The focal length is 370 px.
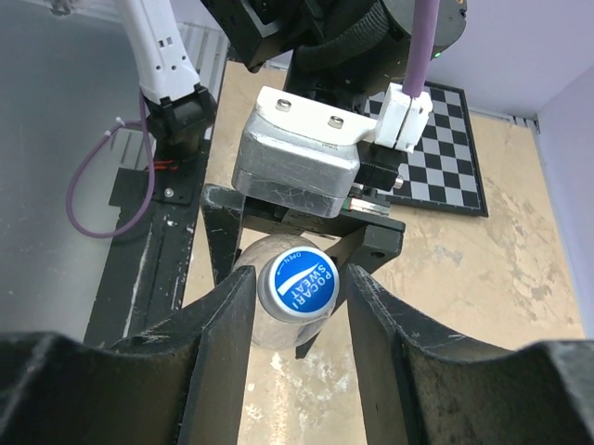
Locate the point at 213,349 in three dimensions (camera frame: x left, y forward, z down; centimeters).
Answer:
(1.9, 7.6, 2.6)

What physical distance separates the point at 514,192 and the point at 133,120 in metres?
0.742

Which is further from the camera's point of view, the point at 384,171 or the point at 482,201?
the point at 482,201

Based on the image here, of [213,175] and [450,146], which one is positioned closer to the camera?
[213,175]

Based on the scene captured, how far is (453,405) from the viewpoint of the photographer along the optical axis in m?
0.054

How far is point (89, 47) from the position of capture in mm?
636

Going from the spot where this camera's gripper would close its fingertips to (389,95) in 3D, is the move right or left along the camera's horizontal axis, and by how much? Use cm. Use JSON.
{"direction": "right", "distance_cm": 3.1}

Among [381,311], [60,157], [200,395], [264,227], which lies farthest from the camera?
[60,157]

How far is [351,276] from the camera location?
13.3 cm

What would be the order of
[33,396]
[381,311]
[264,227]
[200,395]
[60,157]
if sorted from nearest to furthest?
[33,396]
[200,395]
[381,311]
[264,227]
[60,157]

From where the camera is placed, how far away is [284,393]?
49.8 cm

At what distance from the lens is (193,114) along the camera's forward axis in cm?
48.2

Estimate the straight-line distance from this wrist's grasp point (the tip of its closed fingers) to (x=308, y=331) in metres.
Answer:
0.070

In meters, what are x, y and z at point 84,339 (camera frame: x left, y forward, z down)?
(0.280, 0.461, 0.143)

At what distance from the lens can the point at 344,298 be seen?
22.8 centimetres

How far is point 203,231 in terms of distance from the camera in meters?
0.561

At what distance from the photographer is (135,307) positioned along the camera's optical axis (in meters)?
0.491

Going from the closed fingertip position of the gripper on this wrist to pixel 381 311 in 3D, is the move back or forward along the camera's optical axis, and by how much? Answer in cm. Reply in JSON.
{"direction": "back", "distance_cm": 5.5}

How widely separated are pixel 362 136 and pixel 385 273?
19.49 inches

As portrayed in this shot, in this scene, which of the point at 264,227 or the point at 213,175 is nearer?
the point at 264,227

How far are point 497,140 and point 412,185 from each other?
290 mm

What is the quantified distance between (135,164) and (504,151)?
740 mm

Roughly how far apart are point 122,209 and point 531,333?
0.704 m

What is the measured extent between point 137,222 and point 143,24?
268 millimetres

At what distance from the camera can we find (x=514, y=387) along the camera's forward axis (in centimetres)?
3.9

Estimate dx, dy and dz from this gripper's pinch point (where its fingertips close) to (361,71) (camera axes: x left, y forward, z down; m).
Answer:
(-0.031, 0.038, -0.098)

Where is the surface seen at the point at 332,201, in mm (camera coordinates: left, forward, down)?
(-10, 133, -10)
